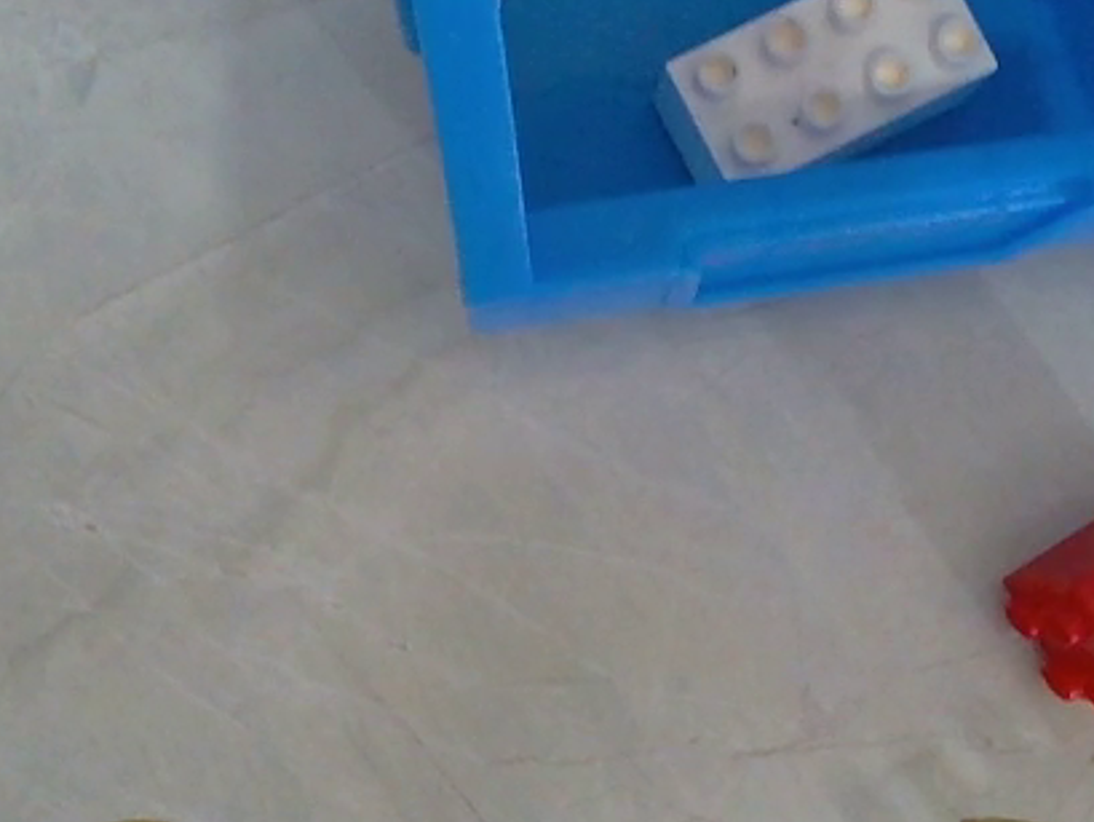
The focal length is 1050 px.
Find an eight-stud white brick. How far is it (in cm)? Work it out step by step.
Location: (827, 60)
Edges: (678, 146), (967, 6)
Size in pixels = √((967 - 678)² + (146 - 6)²) = 321 px
Real size ≈ 6.6 cm
Depth = focal length × real size / size in pixels = 1050 × 6.6 / 321 = 21.6 cm
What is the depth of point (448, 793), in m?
0.23
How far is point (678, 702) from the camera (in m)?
0.23
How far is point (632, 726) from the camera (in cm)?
23.2
